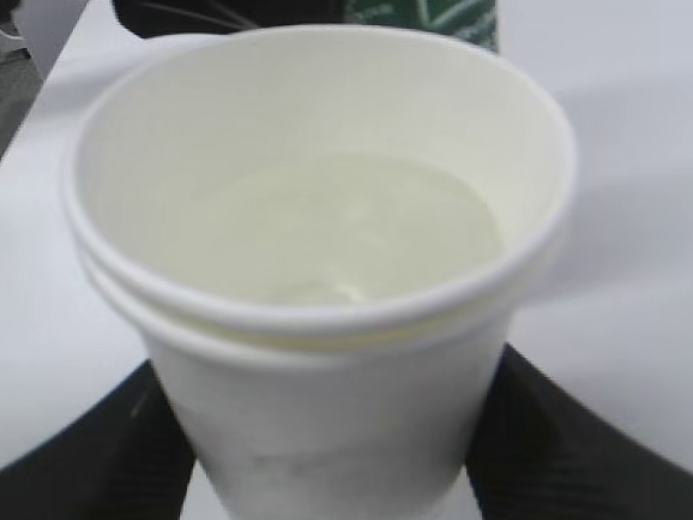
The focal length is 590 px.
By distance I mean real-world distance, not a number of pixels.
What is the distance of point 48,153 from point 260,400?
1.308 ft

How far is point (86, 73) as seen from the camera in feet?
1.678

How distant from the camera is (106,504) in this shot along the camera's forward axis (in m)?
0.069

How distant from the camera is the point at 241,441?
0.274 ft

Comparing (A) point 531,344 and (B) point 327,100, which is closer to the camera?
(B) point 327,100

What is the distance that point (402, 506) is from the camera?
103 mm

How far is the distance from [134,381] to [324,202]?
0.052 meters

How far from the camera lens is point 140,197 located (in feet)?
0.323

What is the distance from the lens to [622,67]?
1.302 ft

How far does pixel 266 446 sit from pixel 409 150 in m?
0.061

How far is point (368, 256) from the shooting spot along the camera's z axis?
126 millimetres

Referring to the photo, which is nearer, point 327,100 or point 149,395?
point 149,395

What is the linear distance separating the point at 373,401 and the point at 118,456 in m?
0.033

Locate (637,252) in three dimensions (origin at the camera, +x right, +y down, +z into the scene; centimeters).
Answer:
(12.6, -0.3, 25.9)

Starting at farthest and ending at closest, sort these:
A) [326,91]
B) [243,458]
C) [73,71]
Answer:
[73,71] > [326,91] > [243,458]

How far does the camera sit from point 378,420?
7.7 cm

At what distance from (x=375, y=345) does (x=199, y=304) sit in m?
0.020

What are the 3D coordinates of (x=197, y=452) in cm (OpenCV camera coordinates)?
(-2.7, 3.4, 10.7)

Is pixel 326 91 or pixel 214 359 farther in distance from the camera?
pixel 326 91

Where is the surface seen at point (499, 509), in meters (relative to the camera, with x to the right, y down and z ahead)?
(0.025, 0.041, 0.100)

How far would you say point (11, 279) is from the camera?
0.304 m

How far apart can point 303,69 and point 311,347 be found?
0.210ft

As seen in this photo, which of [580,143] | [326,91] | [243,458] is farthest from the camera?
[580,143]
